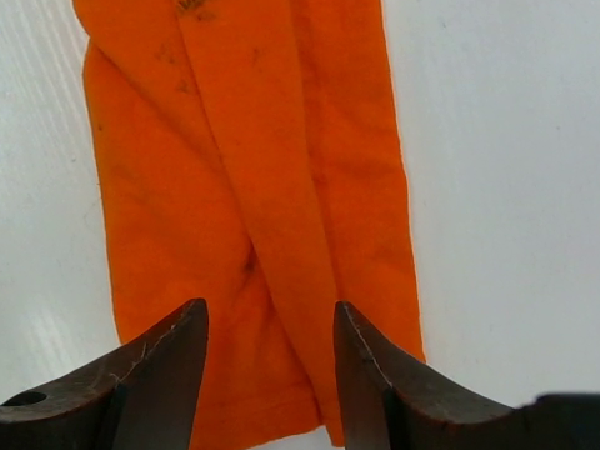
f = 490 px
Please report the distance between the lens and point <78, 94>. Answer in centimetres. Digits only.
20
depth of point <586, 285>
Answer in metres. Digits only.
0.24
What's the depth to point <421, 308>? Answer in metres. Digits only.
0.23
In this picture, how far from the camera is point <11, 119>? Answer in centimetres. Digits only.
19
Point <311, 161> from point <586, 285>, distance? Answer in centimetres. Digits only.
15
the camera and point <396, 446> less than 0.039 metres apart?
nope
